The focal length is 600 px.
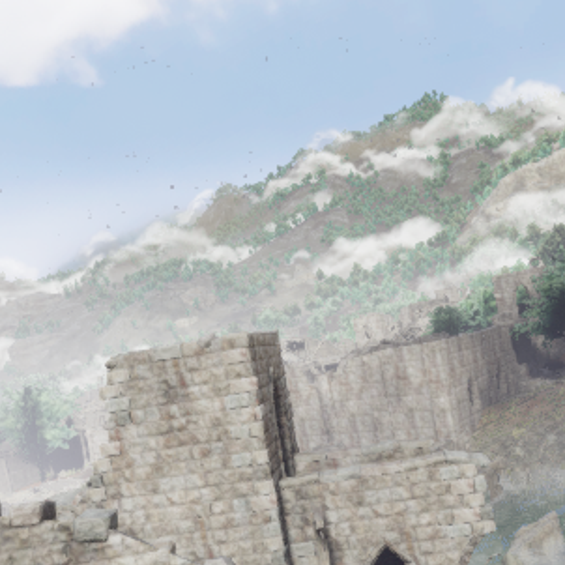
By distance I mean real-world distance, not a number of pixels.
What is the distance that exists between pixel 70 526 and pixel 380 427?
1392 inches

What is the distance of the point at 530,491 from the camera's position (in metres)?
34.6

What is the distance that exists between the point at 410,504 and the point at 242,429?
5.43 meters

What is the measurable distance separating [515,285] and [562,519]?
137 feet

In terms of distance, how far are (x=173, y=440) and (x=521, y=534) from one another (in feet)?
62.8

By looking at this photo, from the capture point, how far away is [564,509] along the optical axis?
3114cm

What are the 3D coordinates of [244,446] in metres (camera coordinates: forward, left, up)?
(16.51, 1.08, -4.77)

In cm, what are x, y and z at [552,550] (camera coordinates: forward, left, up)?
(2507, -1199, -1207)

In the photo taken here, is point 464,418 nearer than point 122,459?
No

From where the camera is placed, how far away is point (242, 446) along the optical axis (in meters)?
16.5

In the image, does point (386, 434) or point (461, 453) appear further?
point (386, 434)

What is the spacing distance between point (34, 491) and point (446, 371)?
5373 cm

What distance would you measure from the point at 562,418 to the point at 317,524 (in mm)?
33426

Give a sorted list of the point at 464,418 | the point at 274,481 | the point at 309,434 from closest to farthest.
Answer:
the point at 274,481 → the point at 464,418 → the point at 309,434

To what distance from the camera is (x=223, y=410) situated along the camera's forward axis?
54.7ft

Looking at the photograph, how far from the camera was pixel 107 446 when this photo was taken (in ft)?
55.8

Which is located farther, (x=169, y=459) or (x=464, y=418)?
(x=464, y=418)

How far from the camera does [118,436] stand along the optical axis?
1706cm

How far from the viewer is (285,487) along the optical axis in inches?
681

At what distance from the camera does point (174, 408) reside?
16890 millimetres

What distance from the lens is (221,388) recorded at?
1674 centimetres

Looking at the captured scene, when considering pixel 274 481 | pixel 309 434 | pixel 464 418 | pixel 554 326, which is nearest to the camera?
pixel 274 481

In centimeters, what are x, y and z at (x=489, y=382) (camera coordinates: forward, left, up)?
(4914, -1733, -881)
